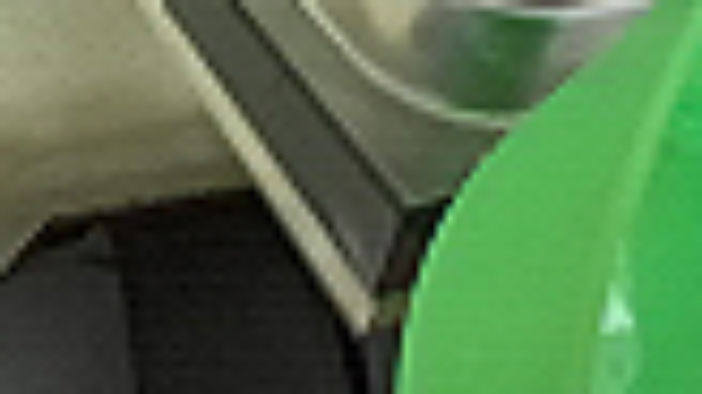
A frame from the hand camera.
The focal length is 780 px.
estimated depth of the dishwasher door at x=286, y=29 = 240 millimeters
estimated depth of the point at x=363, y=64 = 229 millimeters
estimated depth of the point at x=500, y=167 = 133 millimeters
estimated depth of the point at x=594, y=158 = 106 millimeters
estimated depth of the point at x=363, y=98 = 230 millimeters
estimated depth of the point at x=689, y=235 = 203 millimeters
